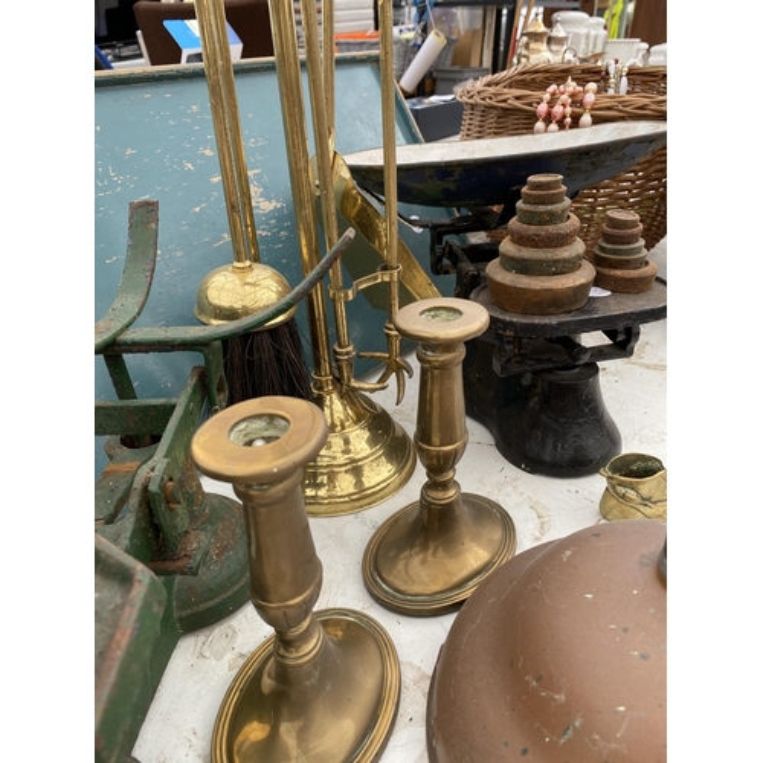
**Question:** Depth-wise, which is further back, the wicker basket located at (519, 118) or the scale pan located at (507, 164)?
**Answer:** the wicker basket

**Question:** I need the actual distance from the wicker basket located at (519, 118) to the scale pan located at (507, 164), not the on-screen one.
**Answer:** 25.2 cm

